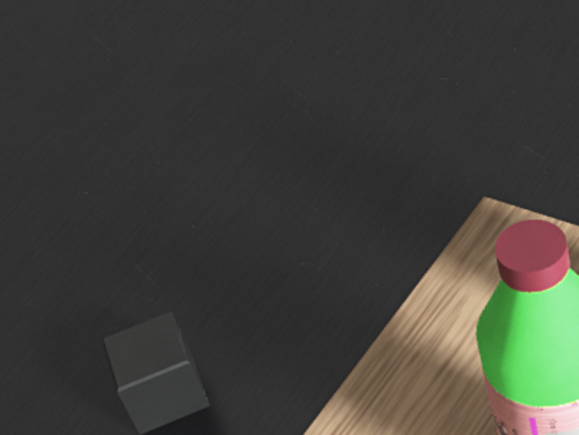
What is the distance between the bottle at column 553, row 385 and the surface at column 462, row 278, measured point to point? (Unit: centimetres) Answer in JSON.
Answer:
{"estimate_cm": 22.2}
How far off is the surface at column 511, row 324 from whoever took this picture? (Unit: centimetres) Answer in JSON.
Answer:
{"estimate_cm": 59.1}
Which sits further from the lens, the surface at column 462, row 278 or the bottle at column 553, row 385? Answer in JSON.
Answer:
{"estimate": "surface at column 462, row 278"}
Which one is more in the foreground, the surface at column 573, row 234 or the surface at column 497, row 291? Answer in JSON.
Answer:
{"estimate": "surface at column 497, row 291"}
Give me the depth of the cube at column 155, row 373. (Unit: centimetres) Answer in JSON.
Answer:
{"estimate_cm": 76.1}
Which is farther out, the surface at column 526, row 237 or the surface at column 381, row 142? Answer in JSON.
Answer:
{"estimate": "surface at column 381, row 142"}
